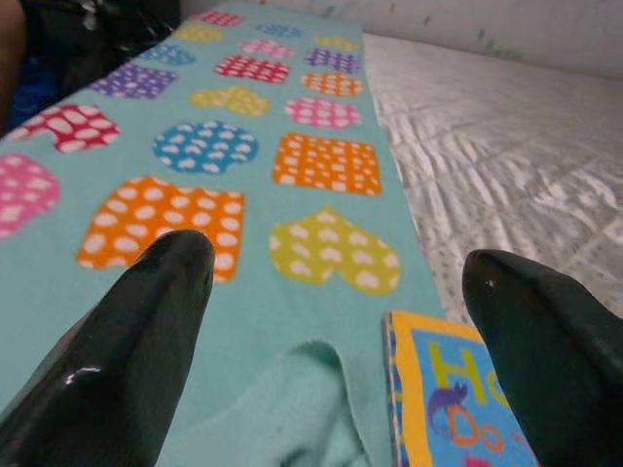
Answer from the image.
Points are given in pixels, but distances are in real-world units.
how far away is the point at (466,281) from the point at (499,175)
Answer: About 54.3 cm
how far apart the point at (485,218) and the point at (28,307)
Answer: About 46.2 cm
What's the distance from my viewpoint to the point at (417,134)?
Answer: About 65.1 cm
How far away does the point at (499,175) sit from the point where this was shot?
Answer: About 58.2 cm
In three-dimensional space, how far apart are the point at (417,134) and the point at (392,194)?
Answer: About 21.8 cm
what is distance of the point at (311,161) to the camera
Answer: About 51.4 cm
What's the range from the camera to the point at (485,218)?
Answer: About 48.0 cm
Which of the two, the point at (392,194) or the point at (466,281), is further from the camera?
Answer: The point at (392,194)
